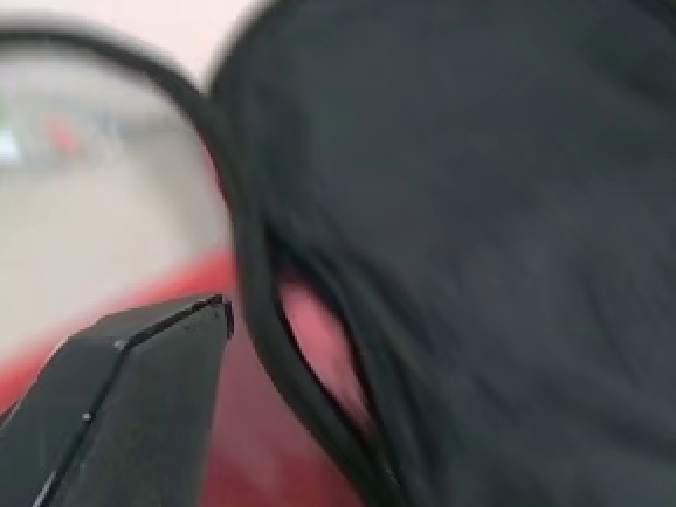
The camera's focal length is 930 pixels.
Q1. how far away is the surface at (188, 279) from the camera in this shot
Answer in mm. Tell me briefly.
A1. The surface at (188, 279) lies at roughly 265 millimeters from the camera.

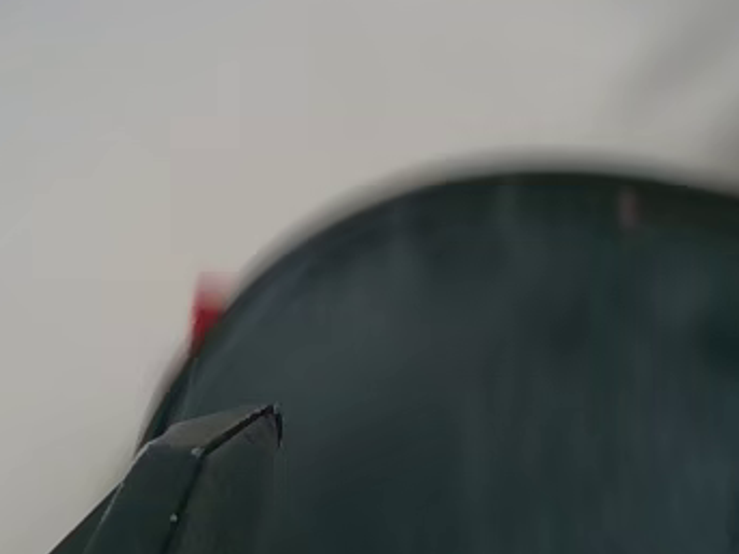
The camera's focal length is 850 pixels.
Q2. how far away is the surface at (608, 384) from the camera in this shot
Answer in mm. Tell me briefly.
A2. The surface at (608, 384) lies at roughly 189 millimeters from the camera.

